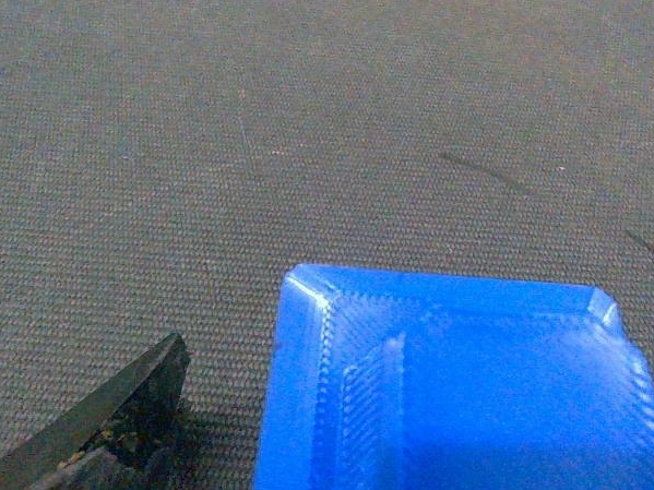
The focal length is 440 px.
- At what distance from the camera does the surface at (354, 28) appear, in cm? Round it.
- The surface at (354, 28) sits about 21 centimetres away.
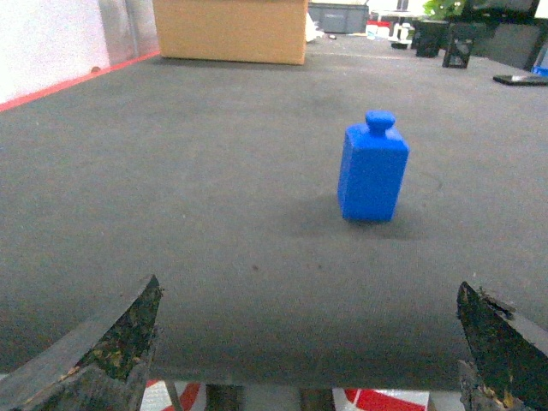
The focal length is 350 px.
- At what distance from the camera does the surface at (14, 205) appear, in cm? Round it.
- The surface at (14, 205) sits about 31 centimetres away.
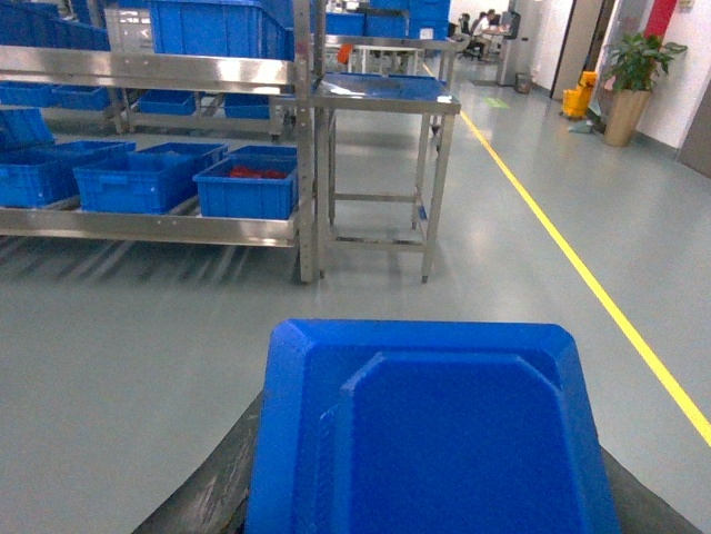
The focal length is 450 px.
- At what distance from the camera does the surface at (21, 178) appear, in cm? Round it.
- The surface at (21, 178) sits about 169 centimetres away.
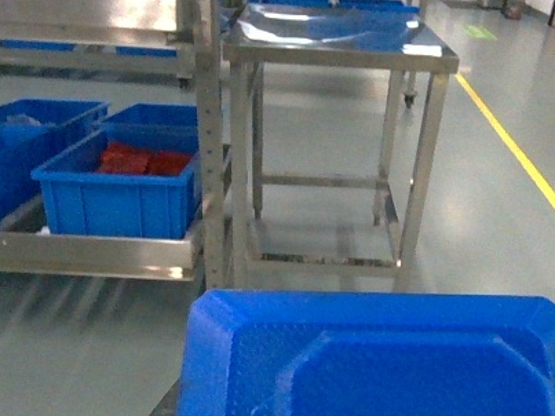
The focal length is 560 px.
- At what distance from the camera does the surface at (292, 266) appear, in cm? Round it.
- The surface at (292, 266) sits about 158 centimetres away.
